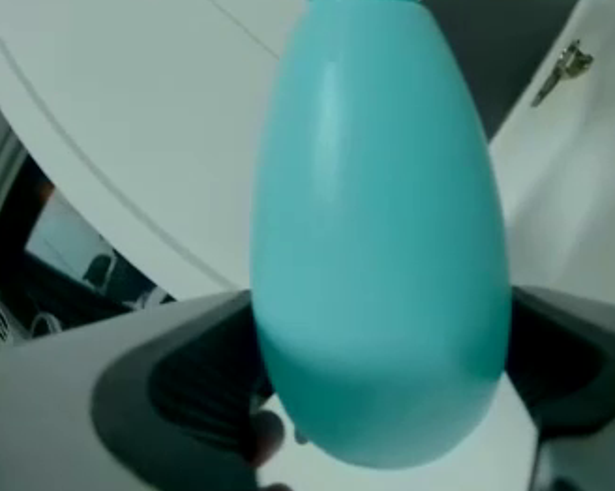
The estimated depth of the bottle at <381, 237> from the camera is 7 centimetres.
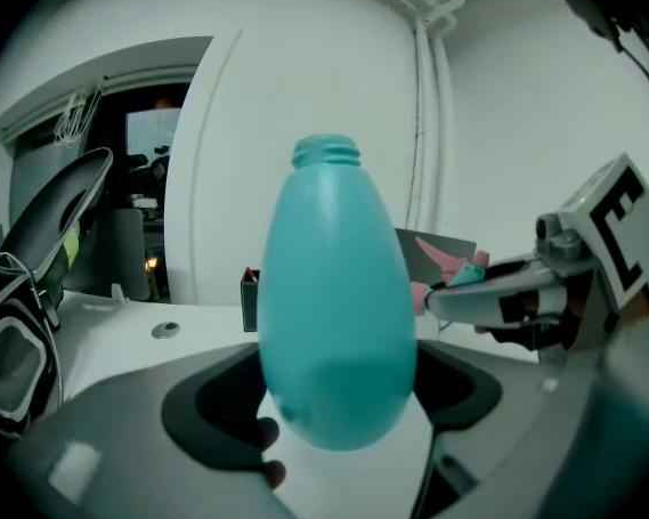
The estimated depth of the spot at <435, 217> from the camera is 84 centimetres.
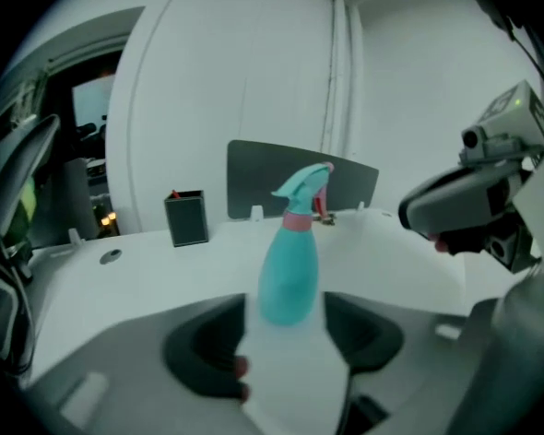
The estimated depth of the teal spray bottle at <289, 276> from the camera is 14 centimetres.
